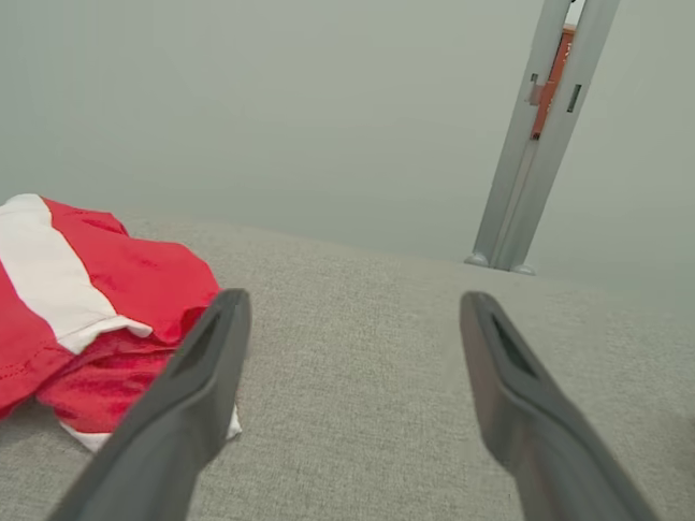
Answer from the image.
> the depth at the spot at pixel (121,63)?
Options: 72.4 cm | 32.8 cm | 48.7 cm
72.4 cm
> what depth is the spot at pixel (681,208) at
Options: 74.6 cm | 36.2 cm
74.6 cm
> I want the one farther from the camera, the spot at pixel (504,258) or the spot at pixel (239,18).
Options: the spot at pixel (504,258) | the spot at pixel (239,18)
the spot at pixel (504,258)
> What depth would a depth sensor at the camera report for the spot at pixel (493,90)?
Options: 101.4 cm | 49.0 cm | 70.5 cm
70.5 cm
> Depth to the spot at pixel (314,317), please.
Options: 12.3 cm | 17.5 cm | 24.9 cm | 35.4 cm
35.4 cm
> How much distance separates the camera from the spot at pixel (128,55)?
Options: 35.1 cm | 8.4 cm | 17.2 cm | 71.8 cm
71.8 cm
